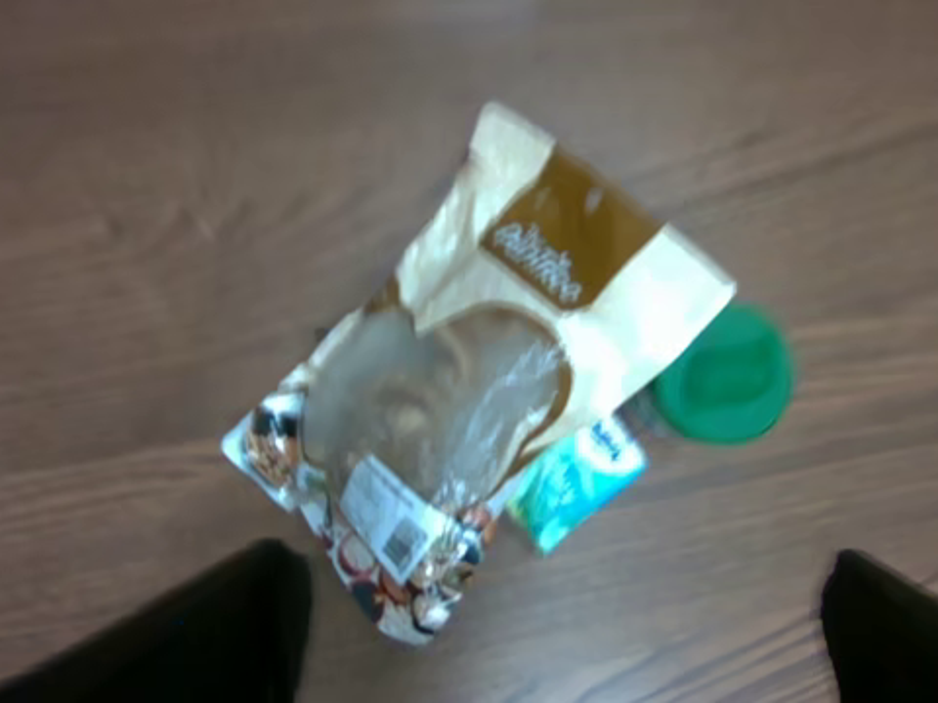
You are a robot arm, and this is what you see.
Operator: I need to line up with the teal-green wrapper. How far sideways? Reply in plain English.
Robot: Probably 1.5cm right.
Operator: Check the distance from my fingertips to the white label sticker at <399, 524>. Reply in plain English.
Robot: About 20.3cm.
Operator: how far in front of the tool tip is the teal-green wrapper, along the approach
Reply in plain English.
Robot: About 19.5cm, forward only.
Operator: I need to line up with the green cap. How far sideways? Reply in plain English.
Robot: Just about 7.1cm right.
Operator: Tell me whether the jaws would still fall short of the green cap once pushed 11cm along their axis.
Robot: yes
